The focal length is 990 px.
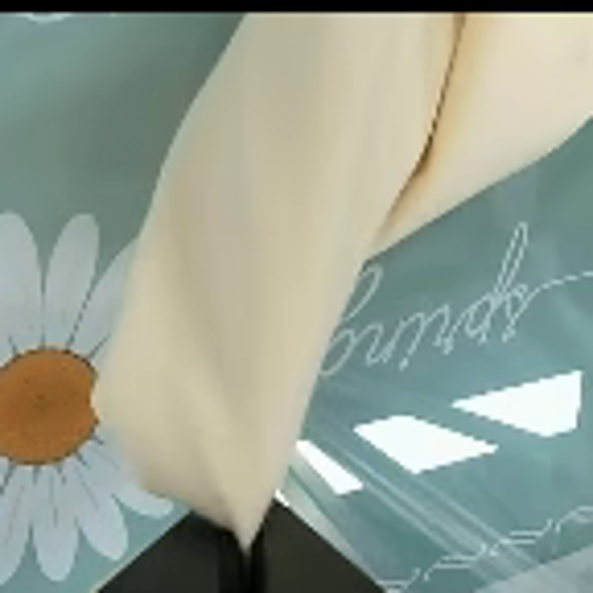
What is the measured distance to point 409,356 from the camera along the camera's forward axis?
361 millimetres

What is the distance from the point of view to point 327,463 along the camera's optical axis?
35.5 centimetres

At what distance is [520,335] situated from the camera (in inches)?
15.11

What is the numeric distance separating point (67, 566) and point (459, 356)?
16.1 cm

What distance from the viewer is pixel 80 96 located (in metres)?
0.28

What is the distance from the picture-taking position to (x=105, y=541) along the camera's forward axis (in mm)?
315

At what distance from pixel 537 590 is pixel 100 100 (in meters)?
0.29

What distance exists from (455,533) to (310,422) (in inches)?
3.67

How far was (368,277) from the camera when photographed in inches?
13.47

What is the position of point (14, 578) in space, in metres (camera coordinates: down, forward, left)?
(0.088, 0.302, 0.088)

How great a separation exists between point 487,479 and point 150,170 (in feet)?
0.64

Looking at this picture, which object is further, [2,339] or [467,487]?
[467,487]

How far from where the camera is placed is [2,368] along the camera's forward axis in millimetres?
283

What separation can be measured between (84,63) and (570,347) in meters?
0.23

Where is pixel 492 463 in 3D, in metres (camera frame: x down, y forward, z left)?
(0.067, 0.396, -0.078)

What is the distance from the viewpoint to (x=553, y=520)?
0.42 meters

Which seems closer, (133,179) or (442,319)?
(133,179)

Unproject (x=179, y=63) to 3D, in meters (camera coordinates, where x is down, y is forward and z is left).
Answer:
(-0.066, 0.288, 0.034)

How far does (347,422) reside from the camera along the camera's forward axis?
35.5 centimetres

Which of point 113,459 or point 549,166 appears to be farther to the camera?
point 549,166
